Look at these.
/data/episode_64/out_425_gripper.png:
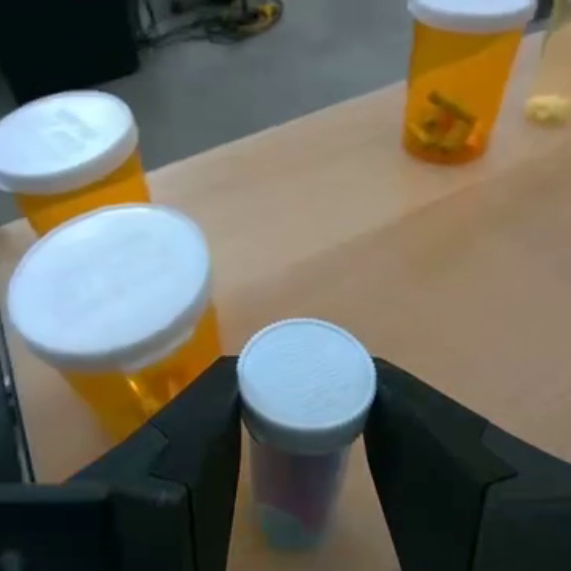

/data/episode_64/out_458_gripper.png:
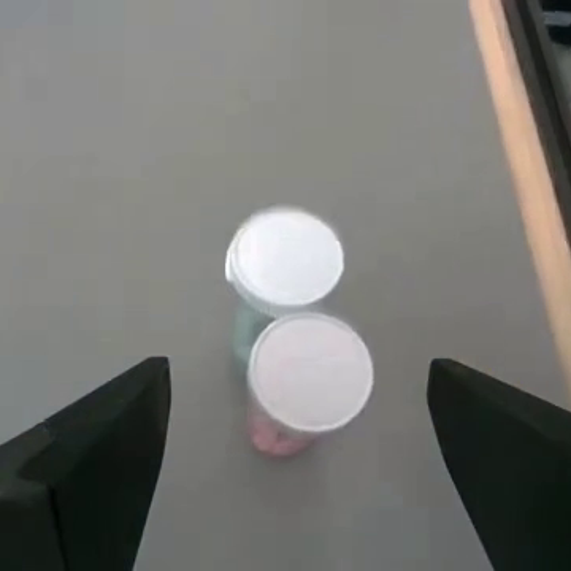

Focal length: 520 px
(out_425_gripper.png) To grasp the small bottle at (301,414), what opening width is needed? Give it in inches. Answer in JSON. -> {"result_in": 0.8}
